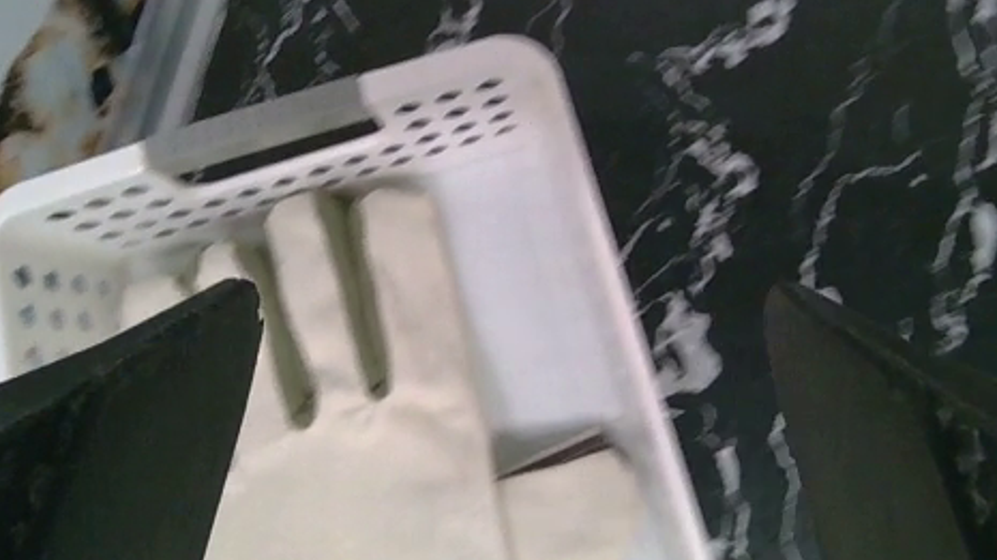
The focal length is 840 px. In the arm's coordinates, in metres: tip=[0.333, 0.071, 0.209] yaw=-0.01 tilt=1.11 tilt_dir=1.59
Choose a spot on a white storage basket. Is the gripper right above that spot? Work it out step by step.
White storage basket: at (472, 123)
Spot straight below the gripper: (547, 357)
Gap right in the picture ≈ -0.027 m
Gap up in the picture ≈ 0.087 m
Picture right, in the arm's axes = (cos(yaw), sin(yaw)) = (cos(-0.01), sin(-0.01)) = (1.000, -0.010)
Picture up, in the arm's axes = (-sin(yaw), cos(yaw)) = (0.010, 1.000)
Move = gap right * picture right + gap up * picture up = -0.027 * (1.000, -0.010) + 0.087 * (0.010, 1.000) = (-0.026, 0.087) m
New position = tip + move = (0.333, 0.071) + (-0.026, 0.087) = (0.307, 0.158) m
Distance to move = sqrt((-0.026)^2 + 0.087^2) = 0.091 m
Lined up (within 0.02 m)? 0.091 >= 0.02, so no
